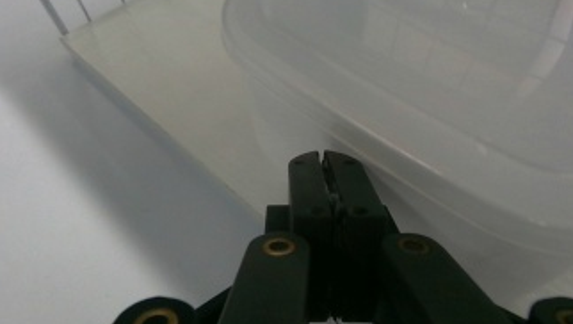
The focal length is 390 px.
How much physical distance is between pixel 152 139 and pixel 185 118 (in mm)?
28

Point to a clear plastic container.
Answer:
[463, 82]

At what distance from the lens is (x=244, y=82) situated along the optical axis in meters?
0.189

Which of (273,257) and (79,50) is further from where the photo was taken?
(79,50)

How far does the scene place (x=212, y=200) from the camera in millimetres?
171

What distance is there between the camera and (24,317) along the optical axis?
14.7 cm

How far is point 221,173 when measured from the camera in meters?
0.159

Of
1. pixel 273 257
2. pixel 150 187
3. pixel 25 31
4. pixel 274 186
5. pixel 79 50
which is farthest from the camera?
pixel 25 31

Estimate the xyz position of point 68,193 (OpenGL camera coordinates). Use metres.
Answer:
(-0.100, -0.014, -0.178)

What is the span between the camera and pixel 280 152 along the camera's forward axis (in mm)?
156

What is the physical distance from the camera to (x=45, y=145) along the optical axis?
19.6cm

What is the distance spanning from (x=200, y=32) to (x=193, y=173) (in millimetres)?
85

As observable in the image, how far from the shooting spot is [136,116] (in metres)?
0.203

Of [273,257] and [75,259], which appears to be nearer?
[273,257]

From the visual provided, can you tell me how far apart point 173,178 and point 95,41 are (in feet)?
0.331

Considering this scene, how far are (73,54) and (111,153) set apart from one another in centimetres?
7.4

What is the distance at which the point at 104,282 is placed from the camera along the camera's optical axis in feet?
0.503

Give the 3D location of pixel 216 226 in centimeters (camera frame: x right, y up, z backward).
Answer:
(-3.0, -2.7, -16.3)
